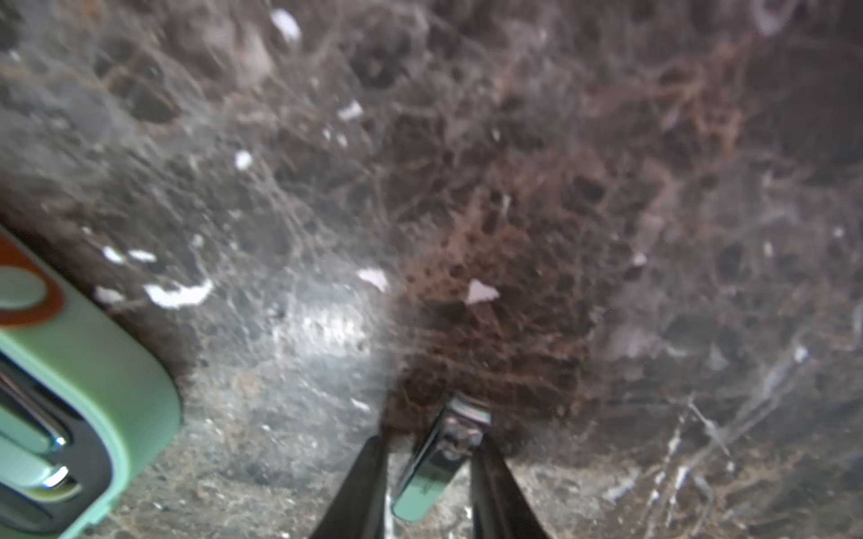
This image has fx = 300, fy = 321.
the small mint nail clipper at (439, 462) left-right offset from the jaws	0.3 centimeters right.
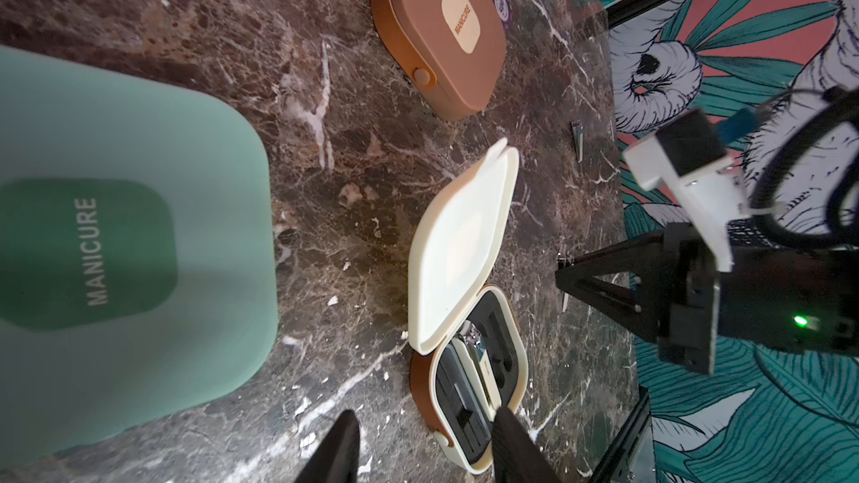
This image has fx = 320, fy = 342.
the mint green case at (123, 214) left-right offset from the jaws	9.5 centimeters left.
